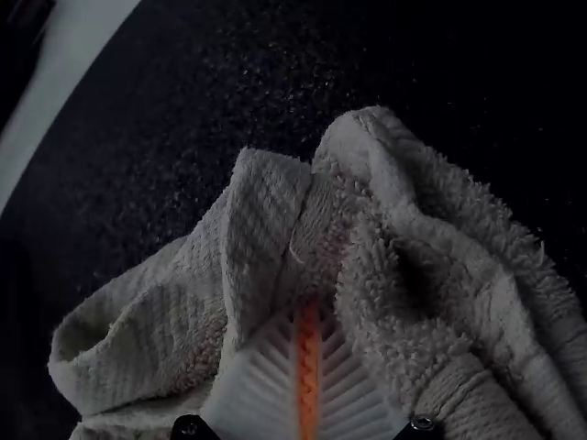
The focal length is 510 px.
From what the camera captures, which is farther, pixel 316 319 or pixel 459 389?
pixel 316 319

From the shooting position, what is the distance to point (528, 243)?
0.092 m

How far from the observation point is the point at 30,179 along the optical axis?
1.048 ft

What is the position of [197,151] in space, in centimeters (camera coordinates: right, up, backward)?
(-3.7, 2.8, -17.8)

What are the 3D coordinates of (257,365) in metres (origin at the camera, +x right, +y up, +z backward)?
(-0.010, -0.032, -0.115)

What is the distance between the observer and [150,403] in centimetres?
13.8

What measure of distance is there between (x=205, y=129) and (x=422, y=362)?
0.120 meters

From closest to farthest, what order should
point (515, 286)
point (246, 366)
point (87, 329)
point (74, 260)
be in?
point (515, 286), point (246, 366), point (87, 329), point (74, 260)

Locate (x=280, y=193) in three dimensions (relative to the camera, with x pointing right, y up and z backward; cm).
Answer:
(-0.5, 0.8, -11.9)

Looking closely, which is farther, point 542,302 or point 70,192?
point 70,192

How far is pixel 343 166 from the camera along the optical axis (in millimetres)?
124

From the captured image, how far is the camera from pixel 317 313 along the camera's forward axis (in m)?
0.119

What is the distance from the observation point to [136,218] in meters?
0.193

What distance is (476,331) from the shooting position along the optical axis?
9.6cm

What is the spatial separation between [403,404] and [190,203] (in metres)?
0.105

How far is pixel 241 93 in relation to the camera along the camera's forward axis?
0.173 metres

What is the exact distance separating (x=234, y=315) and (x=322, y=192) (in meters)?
0.036

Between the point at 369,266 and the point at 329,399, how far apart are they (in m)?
0.030

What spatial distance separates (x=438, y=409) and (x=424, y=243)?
35 millimetres

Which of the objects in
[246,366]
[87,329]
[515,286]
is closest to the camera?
[515,286]

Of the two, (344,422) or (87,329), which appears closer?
(344,422)

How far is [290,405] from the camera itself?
10.6 cm

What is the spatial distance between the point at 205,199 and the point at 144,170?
1.95 inches
